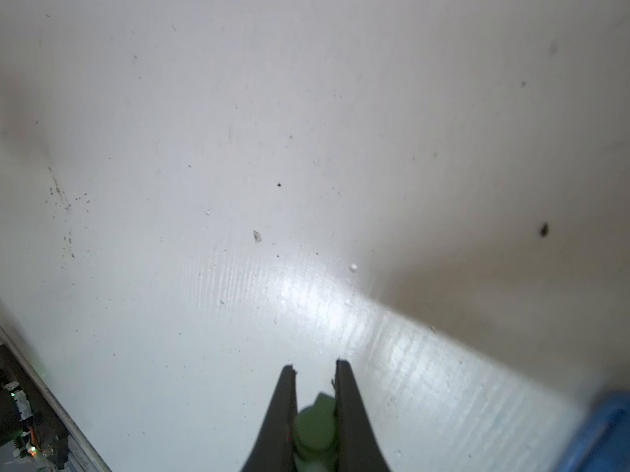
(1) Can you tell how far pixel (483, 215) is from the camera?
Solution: Roughly 97 mm.
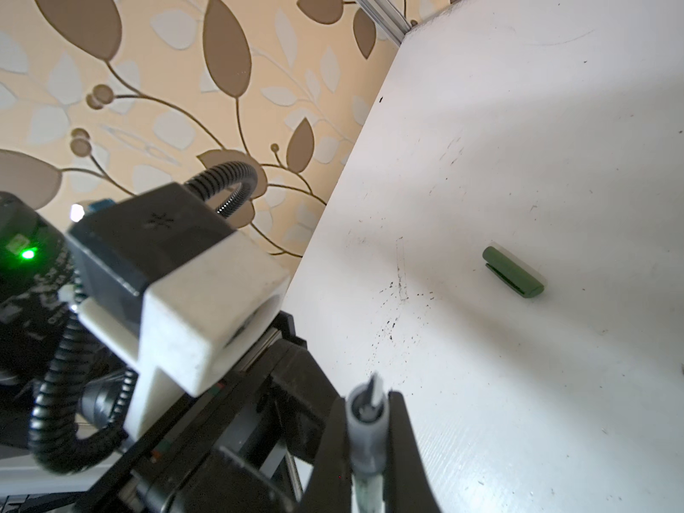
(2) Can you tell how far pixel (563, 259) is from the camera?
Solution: Roughly 205 mm.
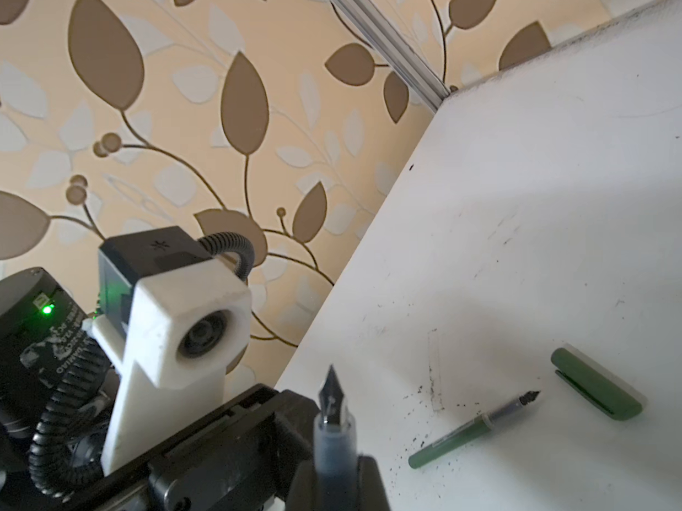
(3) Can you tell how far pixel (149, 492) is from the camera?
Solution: Roughly 131 mm.
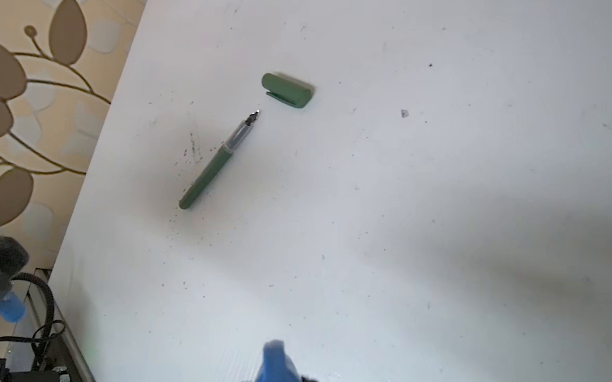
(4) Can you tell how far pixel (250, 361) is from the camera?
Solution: Roughly 247 mm.
